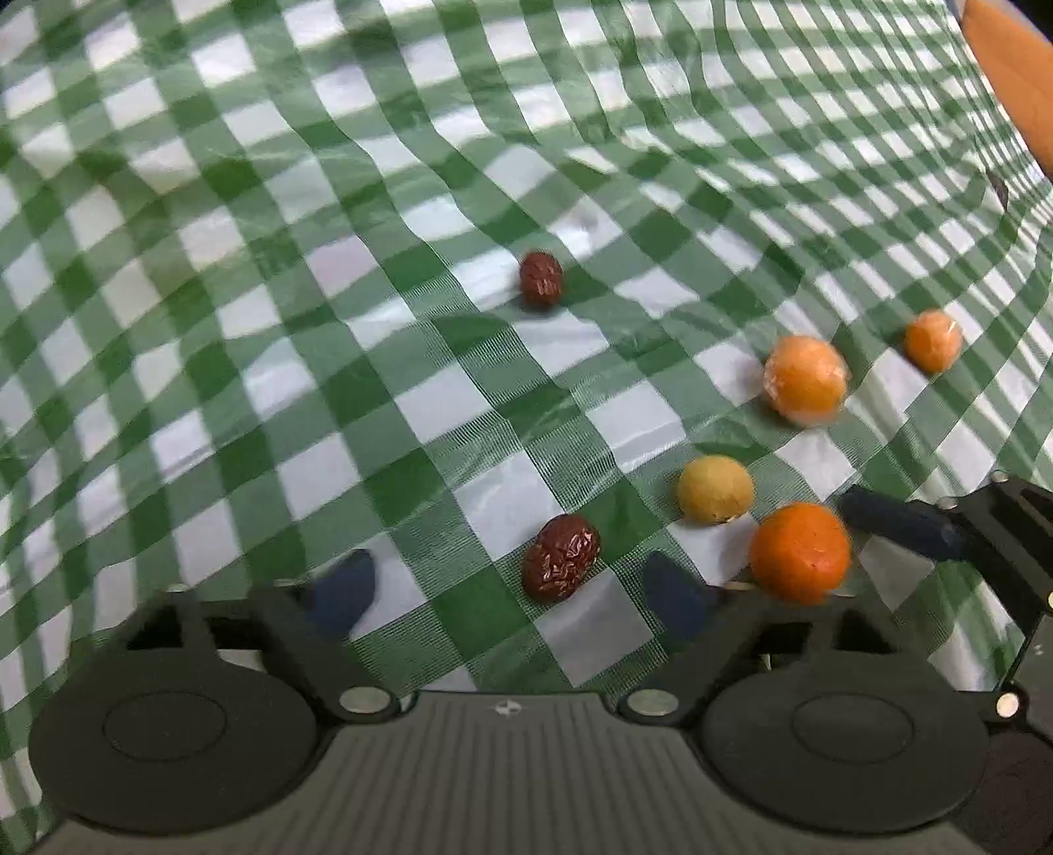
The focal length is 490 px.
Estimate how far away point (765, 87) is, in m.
0.310
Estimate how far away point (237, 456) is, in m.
0.198
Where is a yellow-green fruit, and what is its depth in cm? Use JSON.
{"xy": [715, 488], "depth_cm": 16.1}
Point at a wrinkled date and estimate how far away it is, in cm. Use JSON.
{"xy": [565, 550], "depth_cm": 15.9}
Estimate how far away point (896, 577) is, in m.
0.145
